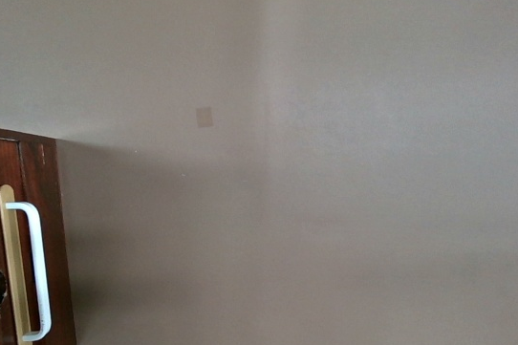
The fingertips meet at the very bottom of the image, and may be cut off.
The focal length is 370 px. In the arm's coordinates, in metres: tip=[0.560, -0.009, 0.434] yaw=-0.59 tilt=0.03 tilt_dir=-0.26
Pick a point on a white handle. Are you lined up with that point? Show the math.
White handle: pixel (28, 208)
Where the gripper would land: (205, 214)
Error right in the image: about -0.202 m
Error up in the image: about 0.031 m
Image right, in the arm's axes = (cos(yaw), sin(yaw)) = (cos(-0.59), sin(-0.59)) = (0.831, -0.556)
Image up, in the arm's axes = (-sin(yaw), cos(yaw)) = (0.556, 0.831)
Move = error right * image right + error up * image up = -0.202 * (0.831, -0.556) + 0.031 * (0.556, 0.831) = (-0.151, 0.138) m
New position = tip + move = (0.560, -0.009) + (-0.151, 0.138) = (0.409, 0.129) m
Length of the move = sqrt((-0.151)^2 + 0.138^2) = 0.205 m
Lined up (within 0.02 m)? 0.205 >= 0.02, so no
